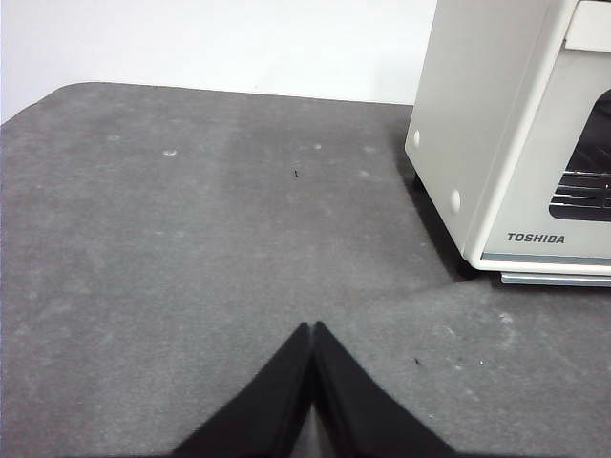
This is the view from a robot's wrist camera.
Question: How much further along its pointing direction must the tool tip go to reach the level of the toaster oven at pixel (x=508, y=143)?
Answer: 15.9 cm

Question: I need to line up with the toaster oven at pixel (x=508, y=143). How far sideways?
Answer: right: 11.7 cm

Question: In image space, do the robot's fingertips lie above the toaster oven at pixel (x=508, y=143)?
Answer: no

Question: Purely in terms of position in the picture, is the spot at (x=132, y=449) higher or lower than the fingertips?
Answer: lower

